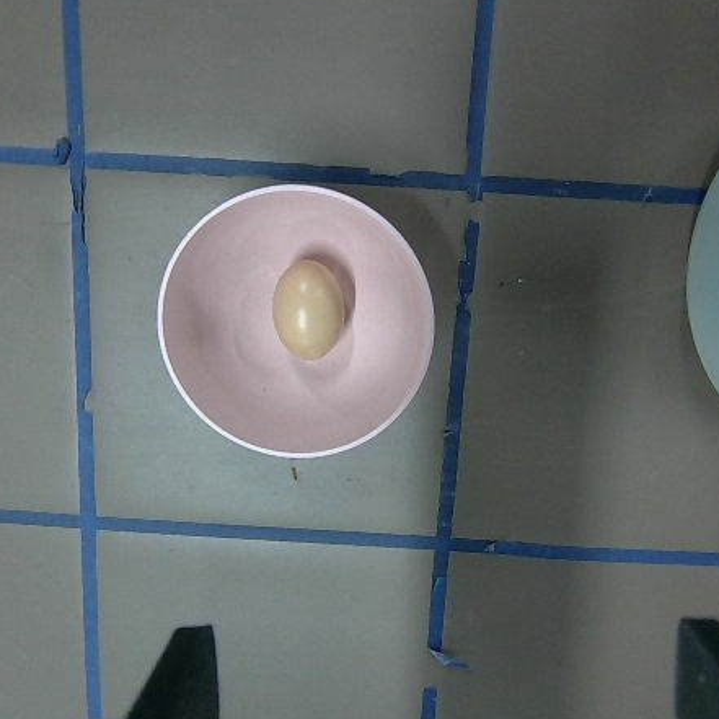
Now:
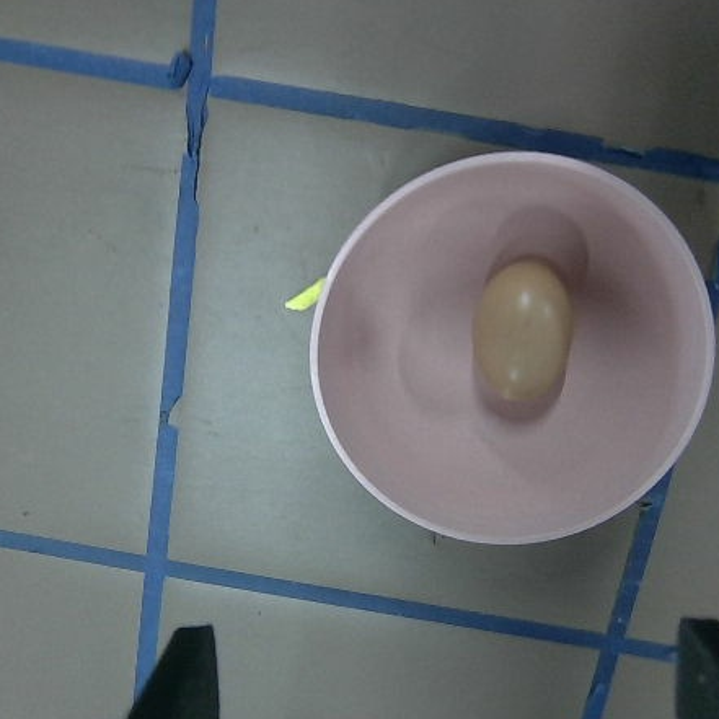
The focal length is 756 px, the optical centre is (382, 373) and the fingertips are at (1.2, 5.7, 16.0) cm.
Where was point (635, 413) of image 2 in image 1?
[398, 356]
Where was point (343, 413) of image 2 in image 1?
[191, 378]
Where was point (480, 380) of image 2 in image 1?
[286, 346]
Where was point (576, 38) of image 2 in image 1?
[338, 100]
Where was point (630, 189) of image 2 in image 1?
[355, 203]
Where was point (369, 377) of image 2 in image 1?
[214, 354]
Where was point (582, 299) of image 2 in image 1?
[349, 282]
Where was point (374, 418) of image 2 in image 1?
[218, 382]
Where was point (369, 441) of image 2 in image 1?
[214, 396]
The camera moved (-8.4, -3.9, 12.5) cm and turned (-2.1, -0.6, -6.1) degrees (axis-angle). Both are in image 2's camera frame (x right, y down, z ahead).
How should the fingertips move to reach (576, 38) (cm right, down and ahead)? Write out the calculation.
Match in image 1: (338, 100)
Lens distortion: small
Corrected for the turn = (338, 100) rotated by (2.1, 0.6, 6.1) degrees = (377, 66)
Disparity in x = 377 − 576 = -199 px
Pixels from centre = 377 − 382 = -5 px
Depth = (focal length × move right − pixels from centre × move ahead) / disparity = (756 × (-8.4) − (-5) × 12.5) / (-199) = (-6350.4 − (-62.5)) / (-199) = -6287.9 / (-199) = 31.6 cm
Right of the camera = (x − centre x) × depth / focal length = (576 − 382) × 31.6 / 756 = 8.1 cm
Down from the camera = (y − centre y) × depth / focal length = (38 − 373) × 31.6 / 756 = -14.0 cm
Offset = (right, down, depth) − fingertips = (8.1, -14.0, 31.6) − (1.2, 5.7, 16.0) = (6.9, -19.7, 15.6) cm
Between the fingers? no
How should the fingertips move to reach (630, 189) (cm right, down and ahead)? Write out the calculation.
Match in image 1: (355, 203)
Lens distortion: small
Corrected for the turn = (355, 203) rotated by (2.1, 0.6, 6.1) degrees = (383, 172)
Disparity in x = 383 − 630 = -247 px
Pixels from centre = 383 − 382 = 1 px
Depth = (focal length × move right − pixels from centre × move ahead) / disparity = (756 × (-8.4) − 1 × 12.5) / (-247) = (-6350.4 − 12.5) / (-247) = -6362.9 / (-247) = 25.8 cm
Right of the camera = (x − centre x) × depth / focal length = (630 − 382) × 25.8 / 756 = 8.5 cm
Down from the camera = (y − centre y) × depth / focal length = (189 − 373) × 25.8 / 756 = -6.3 cm
Offset = (right, down, depth) − fingertips = (8.5, -6.3, 25.8) − (1.2, 5.7, 16.0) = (7.3, -12.0, 9.8) cm
Between the fingers? no
